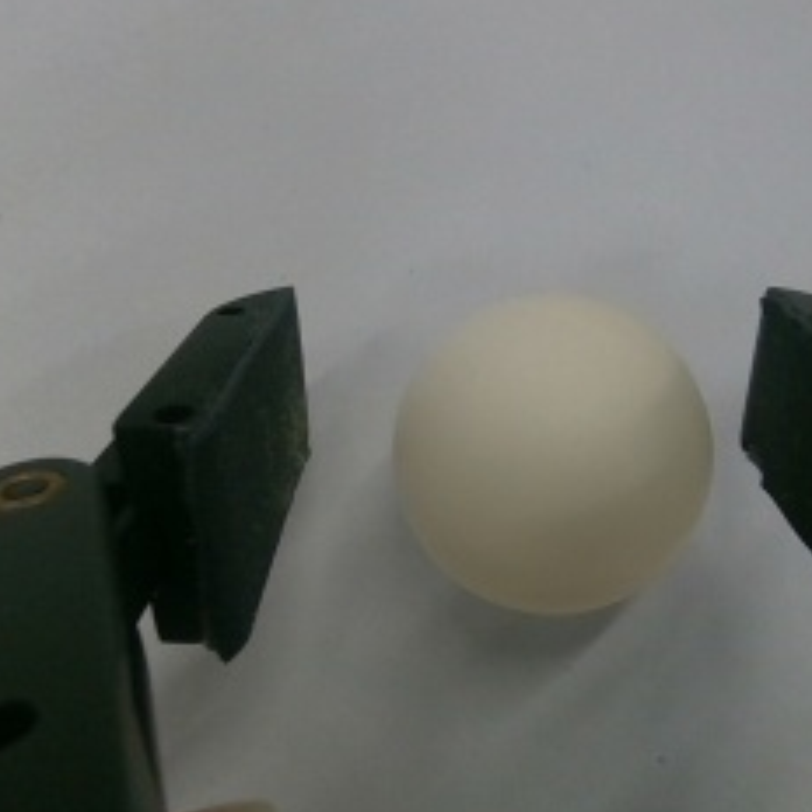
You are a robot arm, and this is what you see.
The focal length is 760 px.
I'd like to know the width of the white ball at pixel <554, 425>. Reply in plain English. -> Close to 0.037 m.
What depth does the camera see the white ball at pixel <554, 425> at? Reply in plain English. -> It's roughly 0.080 m from the lens.
